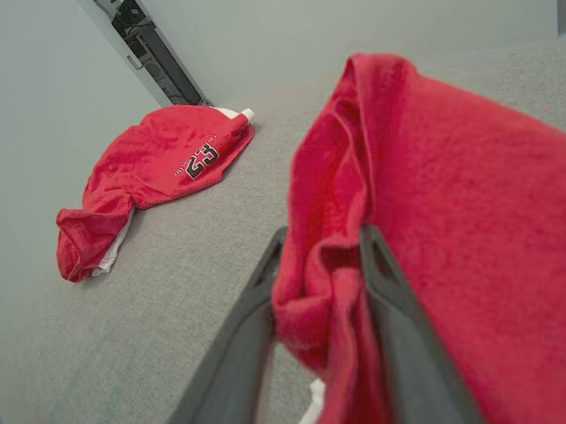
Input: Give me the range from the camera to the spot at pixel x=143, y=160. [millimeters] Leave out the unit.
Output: 498
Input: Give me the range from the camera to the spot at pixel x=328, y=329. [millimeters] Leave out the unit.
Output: 78
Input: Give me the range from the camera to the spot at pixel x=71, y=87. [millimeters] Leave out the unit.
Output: 795
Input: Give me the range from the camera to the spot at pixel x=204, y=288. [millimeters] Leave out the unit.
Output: 254
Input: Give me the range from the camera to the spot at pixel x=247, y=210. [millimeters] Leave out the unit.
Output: 293
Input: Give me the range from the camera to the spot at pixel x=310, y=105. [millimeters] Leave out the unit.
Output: 385
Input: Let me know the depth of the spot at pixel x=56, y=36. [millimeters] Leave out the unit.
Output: 762
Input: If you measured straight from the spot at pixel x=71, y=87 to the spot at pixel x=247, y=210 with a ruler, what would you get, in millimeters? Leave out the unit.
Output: 713
